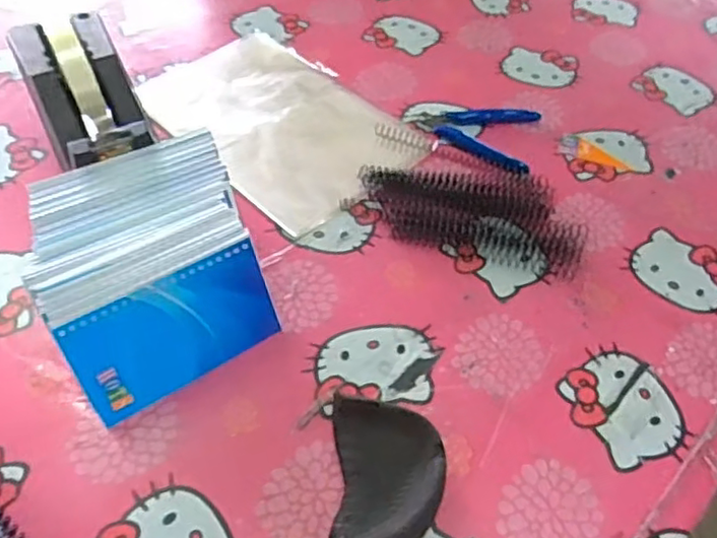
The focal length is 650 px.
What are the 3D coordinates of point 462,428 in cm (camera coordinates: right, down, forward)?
(7.0, 10.6, 43.4)

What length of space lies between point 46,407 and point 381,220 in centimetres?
27.9

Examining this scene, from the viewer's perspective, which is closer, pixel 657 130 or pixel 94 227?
pixel 94 227

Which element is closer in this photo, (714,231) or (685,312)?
(685,312)

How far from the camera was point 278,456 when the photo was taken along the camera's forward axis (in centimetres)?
42.4

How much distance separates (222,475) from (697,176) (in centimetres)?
48.3

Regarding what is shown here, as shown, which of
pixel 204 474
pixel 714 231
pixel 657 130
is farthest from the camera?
pixel 657 130

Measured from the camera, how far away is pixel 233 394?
451mm

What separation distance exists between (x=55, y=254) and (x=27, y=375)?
9.3 centimetres

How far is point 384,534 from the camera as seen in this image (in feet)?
1.224

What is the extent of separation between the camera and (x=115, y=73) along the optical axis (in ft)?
1.777

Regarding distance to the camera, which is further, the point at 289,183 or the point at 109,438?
the point at 289,183

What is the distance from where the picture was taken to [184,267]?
16.79 inches

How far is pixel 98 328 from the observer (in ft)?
1.347

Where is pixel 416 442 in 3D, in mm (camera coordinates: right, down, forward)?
(37, 108, 409)

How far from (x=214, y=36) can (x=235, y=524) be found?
1.761 feet

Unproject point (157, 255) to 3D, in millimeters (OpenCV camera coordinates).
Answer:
(-130, -9, 431)

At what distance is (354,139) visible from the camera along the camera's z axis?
0.613 meters

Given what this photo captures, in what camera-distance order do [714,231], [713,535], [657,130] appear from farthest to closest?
[713,535] > [657,130] > [714,231]

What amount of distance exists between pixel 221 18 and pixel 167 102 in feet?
0.564

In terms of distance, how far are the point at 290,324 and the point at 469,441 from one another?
6.03 inches

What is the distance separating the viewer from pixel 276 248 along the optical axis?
0.533 metres

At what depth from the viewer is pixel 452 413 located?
0.441 metres
